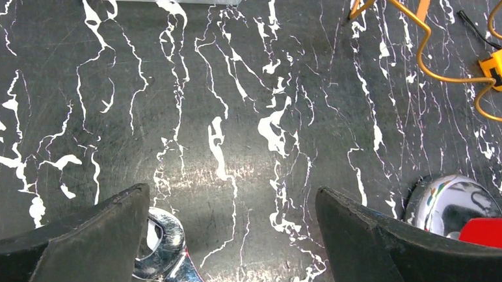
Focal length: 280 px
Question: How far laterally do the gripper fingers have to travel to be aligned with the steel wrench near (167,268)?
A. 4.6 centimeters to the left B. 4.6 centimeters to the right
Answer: A. 4.6 centimeters to the left

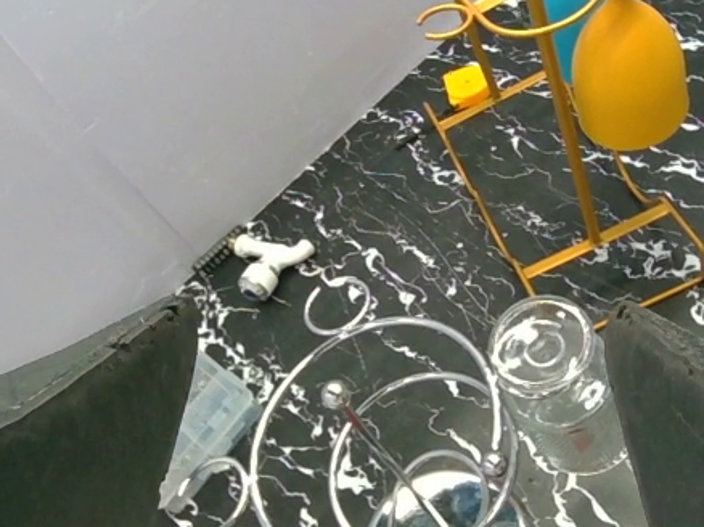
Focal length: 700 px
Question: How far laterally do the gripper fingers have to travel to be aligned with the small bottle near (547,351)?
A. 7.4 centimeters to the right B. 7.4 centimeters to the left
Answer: A. 7.4 centimeters to the right

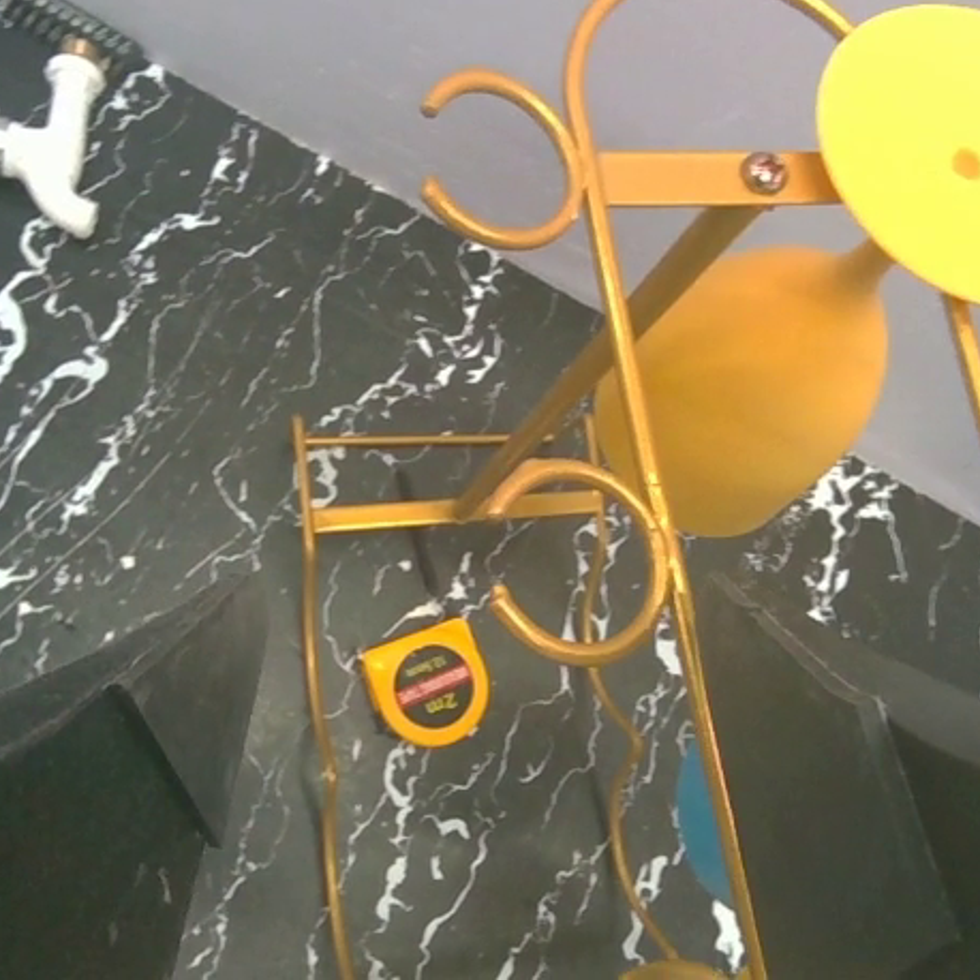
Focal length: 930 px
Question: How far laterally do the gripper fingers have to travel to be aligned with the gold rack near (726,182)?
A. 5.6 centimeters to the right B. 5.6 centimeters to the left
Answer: A. 5.6 centimeters to the right

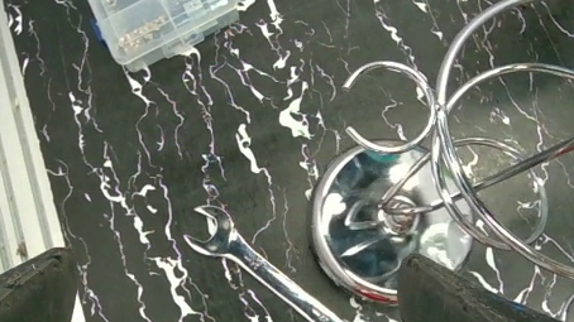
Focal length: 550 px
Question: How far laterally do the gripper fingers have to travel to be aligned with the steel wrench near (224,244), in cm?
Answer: 1.5 centimeters to the left

